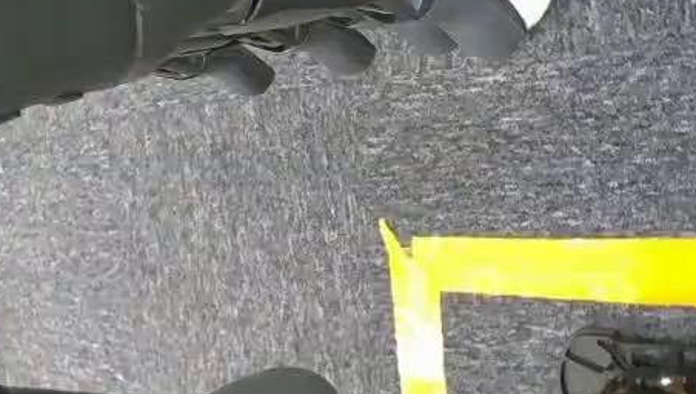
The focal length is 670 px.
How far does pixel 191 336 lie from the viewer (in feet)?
3.698

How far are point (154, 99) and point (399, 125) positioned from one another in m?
0.466

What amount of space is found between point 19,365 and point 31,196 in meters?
0.424

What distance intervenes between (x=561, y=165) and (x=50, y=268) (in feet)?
3.493

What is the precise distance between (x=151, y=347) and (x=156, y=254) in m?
0.182

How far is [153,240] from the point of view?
114.5cm

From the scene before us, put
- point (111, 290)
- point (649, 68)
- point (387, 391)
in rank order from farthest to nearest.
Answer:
1. point (111, 290)
2. point (387, 391)
3. point (649, 68)

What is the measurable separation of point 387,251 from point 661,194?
34.2 centimetres

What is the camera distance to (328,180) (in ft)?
2.963

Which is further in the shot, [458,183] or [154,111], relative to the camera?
[154,111]

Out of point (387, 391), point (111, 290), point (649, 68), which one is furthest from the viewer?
point (111, 290)

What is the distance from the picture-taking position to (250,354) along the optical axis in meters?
1.046

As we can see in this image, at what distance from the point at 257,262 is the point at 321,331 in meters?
0.147

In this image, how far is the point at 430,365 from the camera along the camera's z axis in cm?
84.3

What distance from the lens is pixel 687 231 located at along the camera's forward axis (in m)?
0.636

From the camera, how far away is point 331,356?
37.18 inches

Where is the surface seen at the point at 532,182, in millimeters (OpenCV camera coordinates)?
(201, -16, 727)

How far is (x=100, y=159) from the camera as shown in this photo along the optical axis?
119.0 centimetres

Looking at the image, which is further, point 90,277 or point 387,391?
point 90,277

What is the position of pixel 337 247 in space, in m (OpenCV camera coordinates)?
(-0.014, 0.069, 0.909)

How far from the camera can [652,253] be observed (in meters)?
0.658

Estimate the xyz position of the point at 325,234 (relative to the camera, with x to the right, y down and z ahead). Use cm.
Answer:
(-3.1, 5.3, 91.9)

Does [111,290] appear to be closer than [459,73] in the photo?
No
